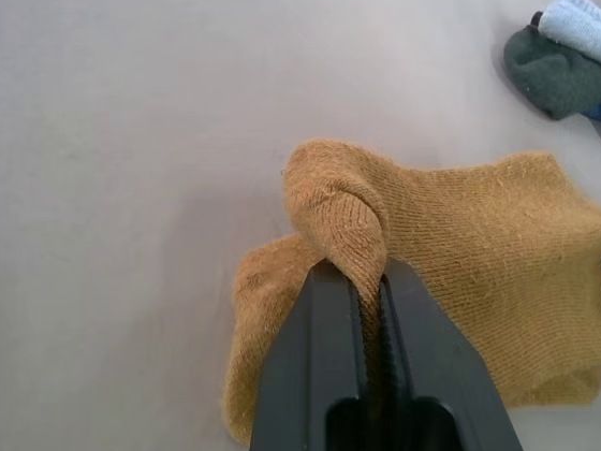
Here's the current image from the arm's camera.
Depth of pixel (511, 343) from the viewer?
12.0 cm

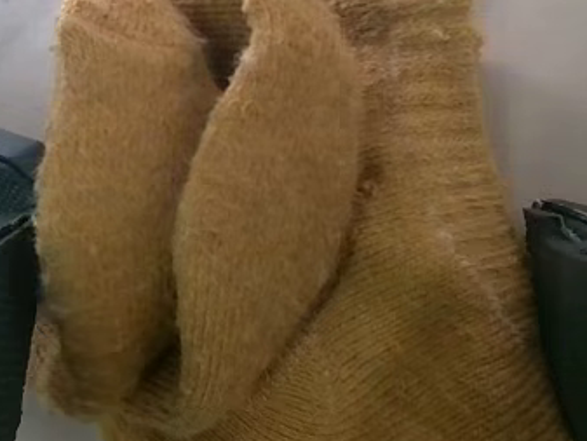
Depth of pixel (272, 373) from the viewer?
9.2 cm

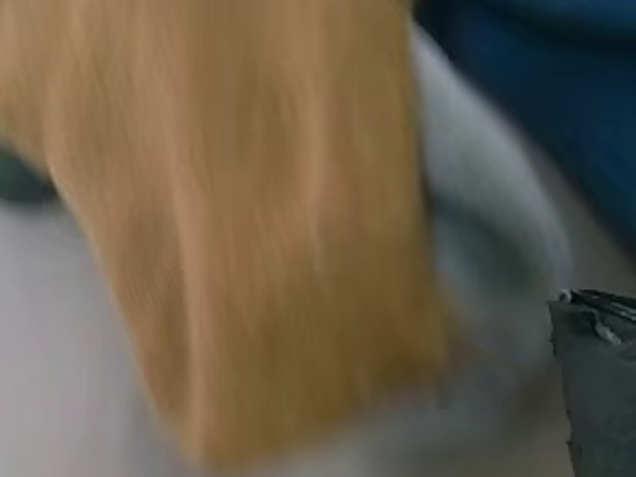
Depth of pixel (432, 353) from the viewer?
10.0 cm

